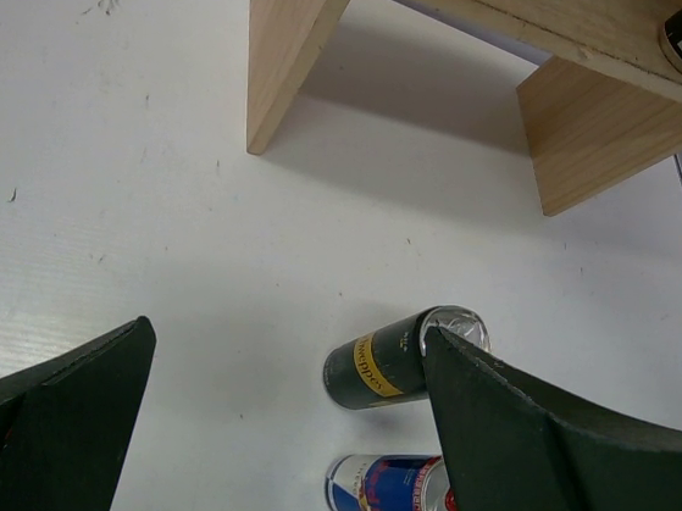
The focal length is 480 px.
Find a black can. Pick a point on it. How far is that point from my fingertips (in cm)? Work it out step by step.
Where the fingertips would meet: pixel (286, 334), depth ≈ 14.9 cm
Black can: pixel (376, 371), depth ≈ 32.8 cm
Ahead = object depth − fingertip depth = 32.8 − 14.9 = 17.9 cm
Right of the fingertips ≈ 5.4 cm
Down from the fingertips ≈ 4.7 cm
Total distance = √(ahead² + right² + down²) = √(17.9² + 5.4² + 4.7²) = 19.3 cm
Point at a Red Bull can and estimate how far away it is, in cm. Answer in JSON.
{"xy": [395, 494], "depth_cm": 29.1}
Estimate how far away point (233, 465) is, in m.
0.359
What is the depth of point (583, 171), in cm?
55.1
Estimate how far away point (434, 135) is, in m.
0.561
